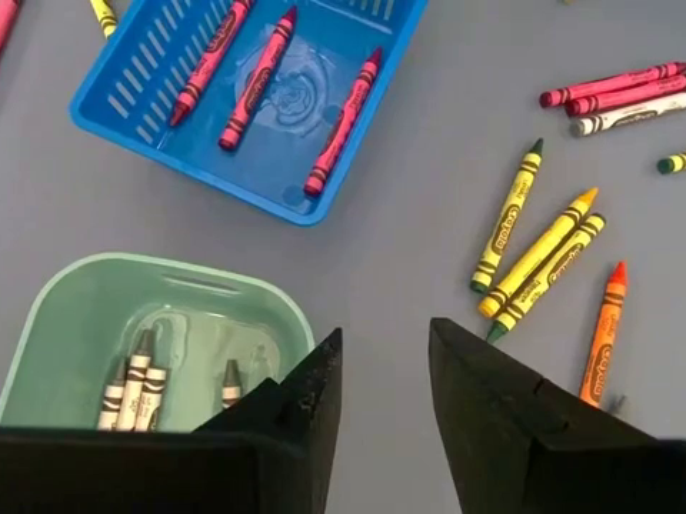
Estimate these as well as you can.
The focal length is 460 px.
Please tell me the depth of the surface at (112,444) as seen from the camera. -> Maybe 3.4 centimeters.
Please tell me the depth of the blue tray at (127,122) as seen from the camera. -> Maybe 20.9 centimeters.
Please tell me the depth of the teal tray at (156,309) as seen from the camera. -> Maybe 21.7 centimeters.
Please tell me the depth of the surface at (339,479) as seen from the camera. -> Maybe 21.3 centimeters.
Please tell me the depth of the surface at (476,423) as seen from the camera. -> Maybe 7.7 centimeters.
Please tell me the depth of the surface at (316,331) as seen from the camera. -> Maybe 22.6 centimeters.
